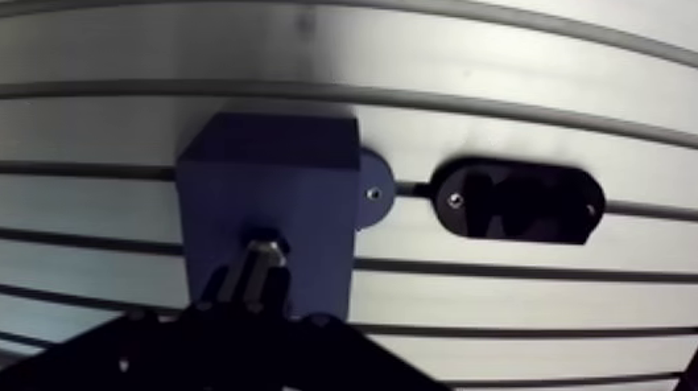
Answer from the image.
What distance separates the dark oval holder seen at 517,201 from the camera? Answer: Around 262mm.
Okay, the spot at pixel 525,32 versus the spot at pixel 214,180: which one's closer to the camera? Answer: The spot at pixel 214,180 is nearer the lens.
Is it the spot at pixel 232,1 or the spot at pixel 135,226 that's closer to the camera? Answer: I'd say the spot at pixel 232,1.
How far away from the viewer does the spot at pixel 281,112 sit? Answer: About 257mm from the camera.
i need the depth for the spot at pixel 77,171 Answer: Estimated at 276mm.
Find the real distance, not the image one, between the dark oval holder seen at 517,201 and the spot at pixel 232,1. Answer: Best guess: 180mm.
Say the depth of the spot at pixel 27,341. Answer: Somewhere near 333mm.
